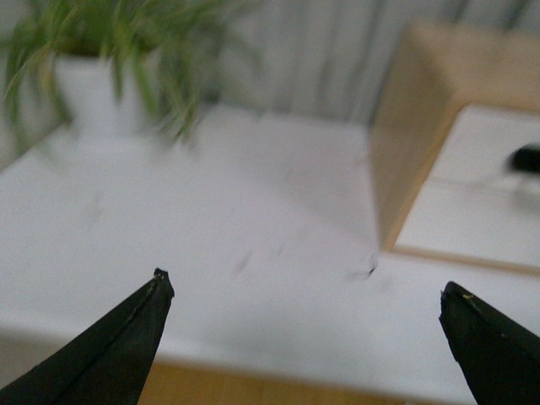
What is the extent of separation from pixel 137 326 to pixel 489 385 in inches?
3.38

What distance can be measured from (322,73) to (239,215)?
32.6 centimetres

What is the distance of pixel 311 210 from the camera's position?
0.47m

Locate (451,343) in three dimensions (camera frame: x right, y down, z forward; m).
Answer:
(0.051, 0.038, 0.094)

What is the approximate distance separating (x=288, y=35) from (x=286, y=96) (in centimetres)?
11.4

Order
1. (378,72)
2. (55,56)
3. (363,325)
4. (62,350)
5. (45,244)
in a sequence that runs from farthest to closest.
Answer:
1. (378,72)
2. (55,56)
3. (45,244)
4. (363,325)
5. (62,350)

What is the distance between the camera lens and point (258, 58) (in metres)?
0.60

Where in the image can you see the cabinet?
(422, 126)

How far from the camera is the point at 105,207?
0.44 meters

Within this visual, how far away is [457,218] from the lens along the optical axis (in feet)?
1.20

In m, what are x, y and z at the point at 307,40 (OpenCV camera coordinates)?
(0.064, -0.284, 0.571)

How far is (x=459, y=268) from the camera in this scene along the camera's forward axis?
1.336 feet

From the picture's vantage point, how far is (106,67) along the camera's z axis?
46.1 centimetres

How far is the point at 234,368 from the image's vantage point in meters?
0.30

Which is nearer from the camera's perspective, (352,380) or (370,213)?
(352,380)

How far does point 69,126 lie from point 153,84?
7.44 inches

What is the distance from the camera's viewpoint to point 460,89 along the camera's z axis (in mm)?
277
